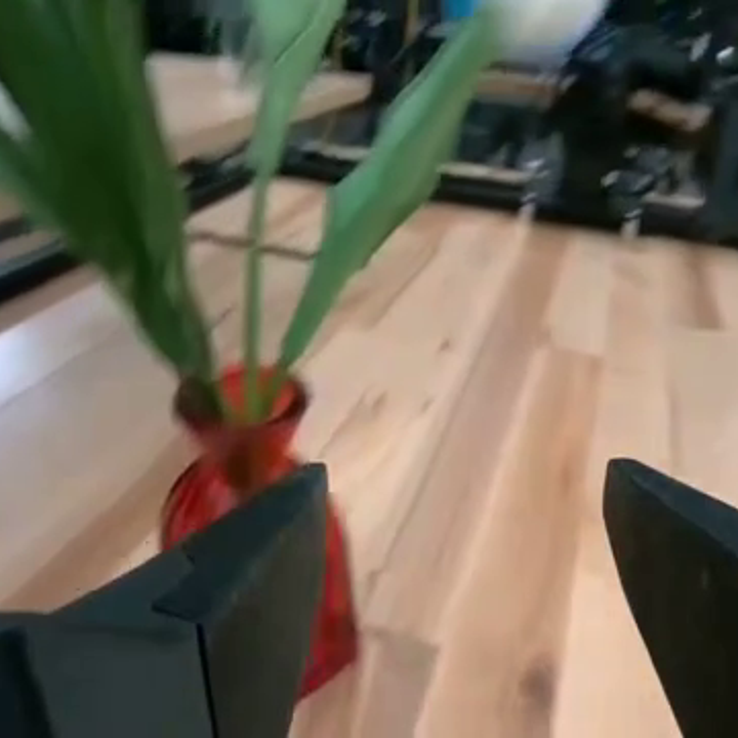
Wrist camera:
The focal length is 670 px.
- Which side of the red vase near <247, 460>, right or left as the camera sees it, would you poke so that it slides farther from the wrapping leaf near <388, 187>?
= right
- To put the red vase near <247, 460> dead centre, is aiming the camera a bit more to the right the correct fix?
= no
